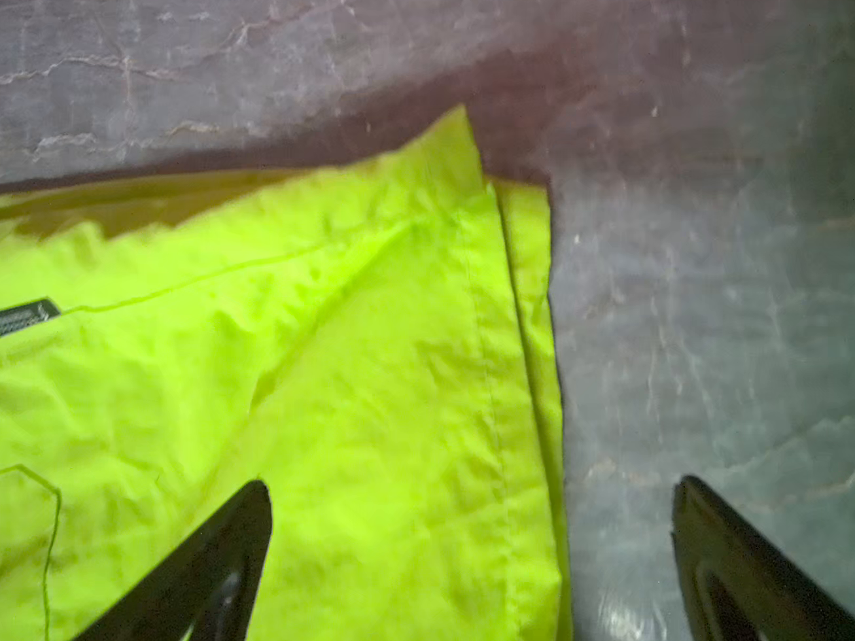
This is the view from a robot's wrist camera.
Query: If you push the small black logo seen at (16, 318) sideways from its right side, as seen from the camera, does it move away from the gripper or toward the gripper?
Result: Away from the gripper.
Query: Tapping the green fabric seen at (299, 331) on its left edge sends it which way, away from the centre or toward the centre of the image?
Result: Toward the centre.
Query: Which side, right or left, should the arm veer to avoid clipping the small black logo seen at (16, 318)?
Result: Right.
